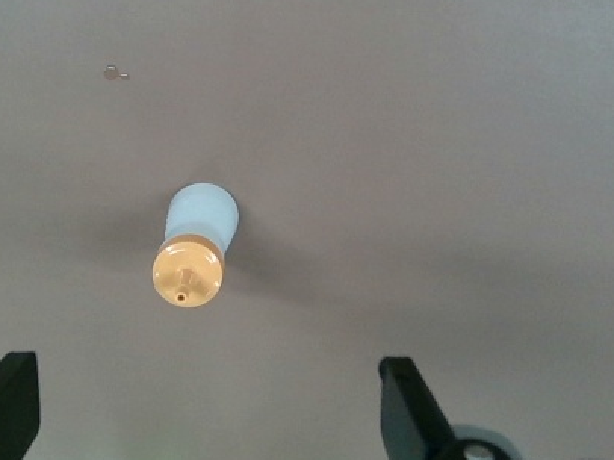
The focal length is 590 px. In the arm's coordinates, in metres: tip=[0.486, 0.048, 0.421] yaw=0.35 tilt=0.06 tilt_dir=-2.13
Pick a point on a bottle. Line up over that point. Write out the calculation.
Bottle: pixel (192, 245)
Spot straight below the gripper: (258, 150)
Error right in the picture ≈ -0.045 m
Error up in the picture ≈ -0.050 m
Picture right, in the arm's axes = (cos(yaw), sin(yaw)) = (cos(0.35), sin(0.35)) = (0.939, 0.343)
Picture up, in the arm's axes = (-sin(yaw), cos(yaw)) = (-0.343, 0.939)
Move = error right × picture right + error up × picture up = -0.045 × (0.939, 0.343) + (-0.050) × (-0.343, 0.939) = (-0.025, -0.062) m
New position = tip + move = (0.486, 0.048) + (-0.025, -0.062) = (0.461, -0.014) m
Distance to move = √((-0.025)² + (-0.062)²) = 0.067 m
Lined up to begin with (within 0.02 m)? 0.067 ≥ 0.02, so no
